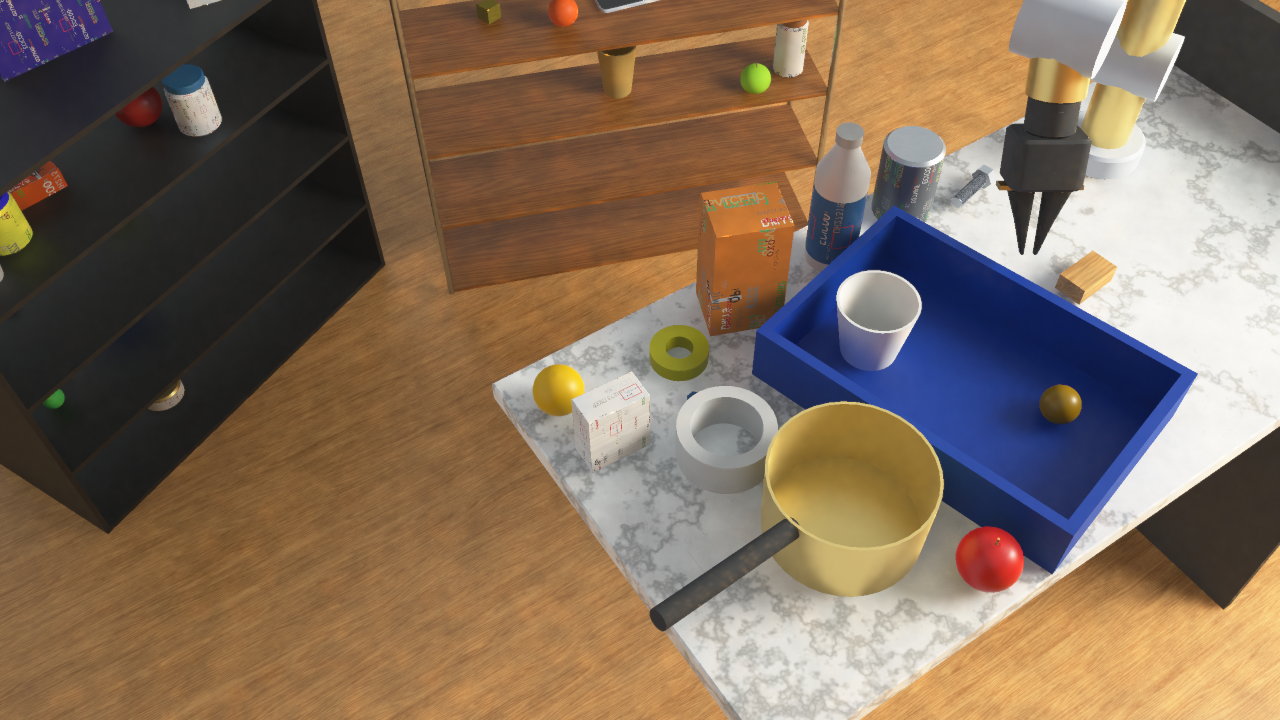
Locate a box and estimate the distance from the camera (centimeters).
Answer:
(742,256), 125.2 centimeters

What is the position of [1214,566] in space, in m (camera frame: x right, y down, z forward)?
(1.009, 0.363, 2.042)

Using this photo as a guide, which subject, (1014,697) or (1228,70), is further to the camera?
(1014,697)

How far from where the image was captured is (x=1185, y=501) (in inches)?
79.99

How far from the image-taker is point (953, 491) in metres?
1.181

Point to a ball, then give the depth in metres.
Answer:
(1060, 404), 1.231 metres

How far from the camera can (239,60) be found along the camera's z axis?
217.6cm

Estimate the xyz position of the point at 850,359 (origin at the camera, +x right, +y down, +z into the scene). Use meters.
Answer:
(0.237, -0.001, 1.307)

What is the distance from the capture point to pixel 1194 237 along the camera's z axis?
1.440m

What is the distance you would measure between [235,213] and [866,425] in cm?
144.9

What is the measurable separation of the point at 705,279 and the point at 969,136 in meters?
1.793

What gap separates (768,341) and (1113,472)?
0.368 m

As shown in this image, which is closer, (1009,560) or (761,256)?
(1009,560)

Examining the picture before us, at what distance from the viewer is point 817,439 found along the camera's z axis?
1.206m

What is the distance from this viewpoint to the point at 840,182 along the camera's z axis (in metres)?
1.299

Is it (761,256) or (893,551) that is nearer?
(893,551)

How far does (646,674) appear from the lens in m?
2.007

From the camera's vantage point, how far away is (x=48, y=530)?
7.213 ft

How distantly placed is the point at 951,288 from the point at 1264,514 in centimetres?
89.2
